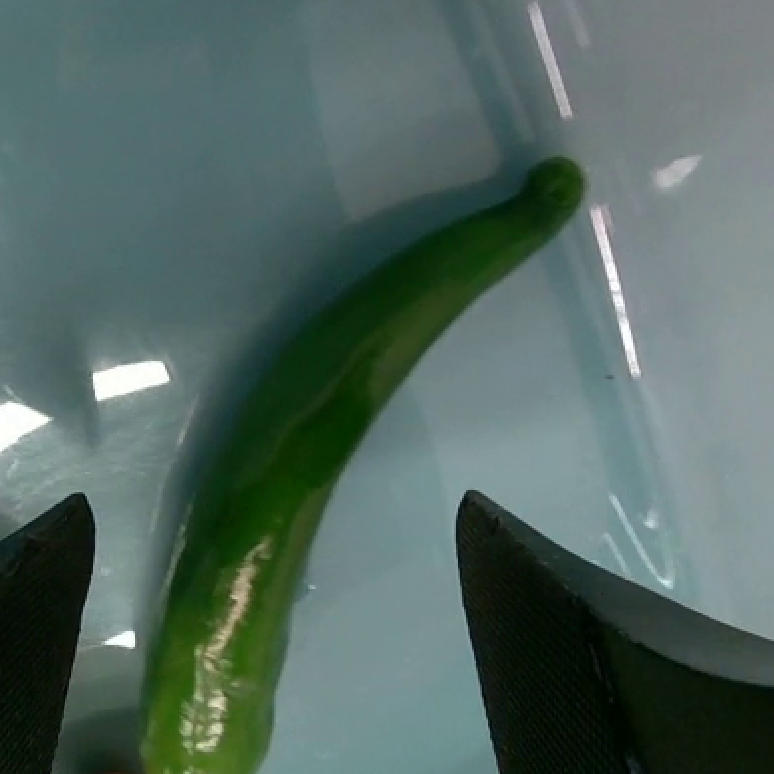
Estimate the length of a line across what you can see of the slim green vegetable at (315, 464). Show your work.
Physical size ≈ 13.5 cm
Opposite edges: (144, 766), (453, 223)
Apparent size = √((453 − 144)² + (766 − 223)²) = 625 px
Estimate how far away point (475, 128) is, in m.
0.14
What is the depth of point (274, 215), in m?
0.14
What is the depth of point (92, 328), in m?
0.14
